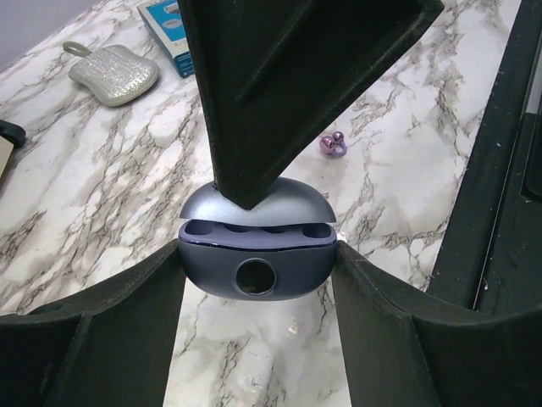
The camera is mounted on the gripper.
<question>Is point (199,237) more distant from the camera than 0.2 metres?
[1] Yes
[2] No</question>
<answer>[2]</answer>
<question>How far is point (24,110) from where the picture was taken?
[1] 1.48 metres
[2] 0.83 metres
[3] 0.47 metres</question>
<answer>[3]</answer>
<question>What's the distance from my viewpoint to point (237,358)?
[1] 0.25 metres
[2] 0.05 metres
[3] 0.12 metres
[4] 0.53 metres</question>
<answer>[1]</answer>
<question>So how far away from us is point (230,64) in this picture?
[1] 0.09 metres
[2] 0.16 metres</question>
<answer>[1]</answer>
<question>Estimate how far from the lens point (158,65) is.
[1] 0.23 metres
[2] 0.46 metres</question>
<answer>[2]</answer>
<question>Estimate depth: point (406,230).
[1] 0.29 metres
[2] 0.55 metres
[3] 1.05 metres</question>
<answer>[1]</answer>
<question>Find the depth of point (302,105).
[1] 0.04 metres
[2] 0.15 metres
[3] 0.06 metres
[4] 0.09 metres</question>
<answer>[4]</answer>
